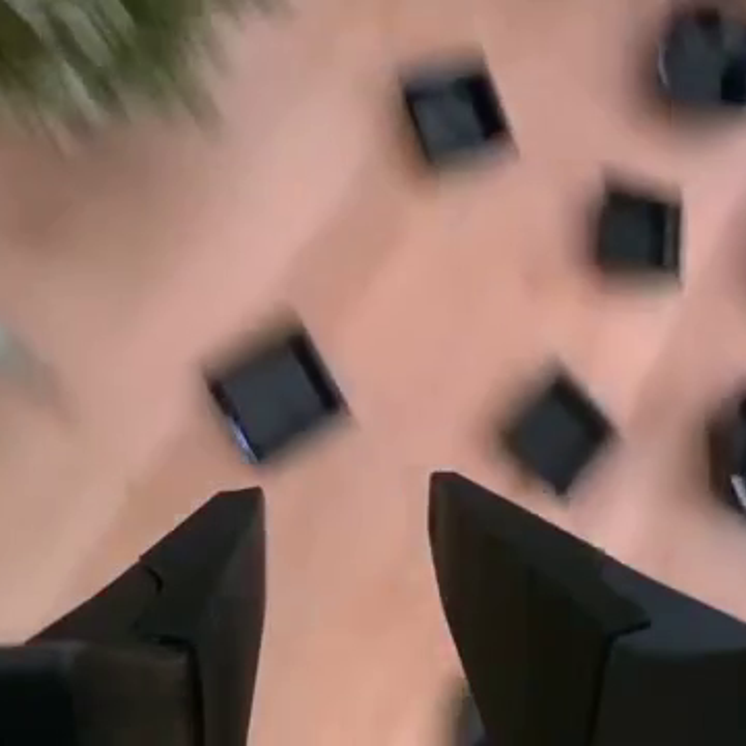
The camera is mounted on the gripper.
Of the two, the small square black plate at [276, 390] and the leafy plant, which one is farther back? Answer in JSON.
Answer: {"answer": "small square black plate"}
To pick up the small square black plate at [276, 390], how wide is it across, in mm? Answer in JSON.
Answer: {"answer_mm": 61}
